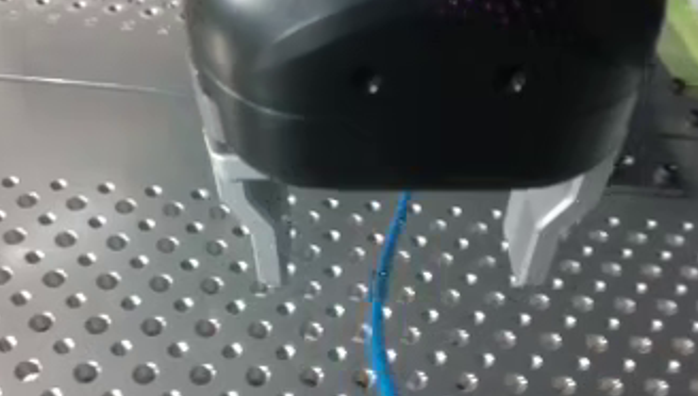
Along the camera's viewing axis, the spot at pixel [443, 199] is 314mm out.
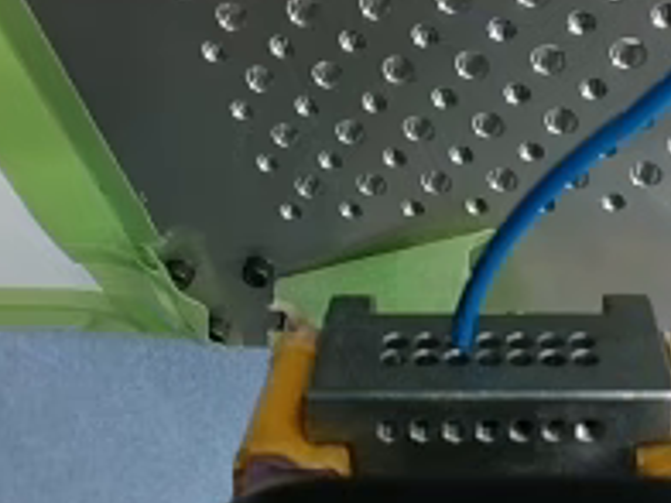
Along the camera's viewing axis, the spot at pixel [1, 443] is 487mm out.
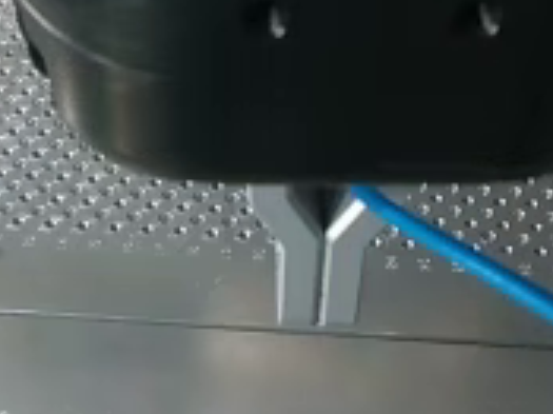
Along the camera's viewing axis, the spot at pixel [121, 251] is 574mm out.
